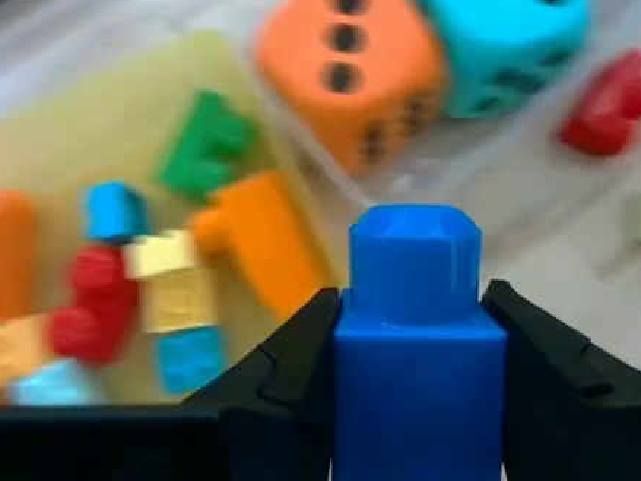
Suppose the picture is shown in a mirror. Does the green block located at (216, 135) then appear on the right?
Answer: yes
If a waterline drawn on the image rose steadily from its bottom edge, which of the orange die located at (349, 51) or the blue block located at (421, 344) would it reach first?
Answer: the blue block
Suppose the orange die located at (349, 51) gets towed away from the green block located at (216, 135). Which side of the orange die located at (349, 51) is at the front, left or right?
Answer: right
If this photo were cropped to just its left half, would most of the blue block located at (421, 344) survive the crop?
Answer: no
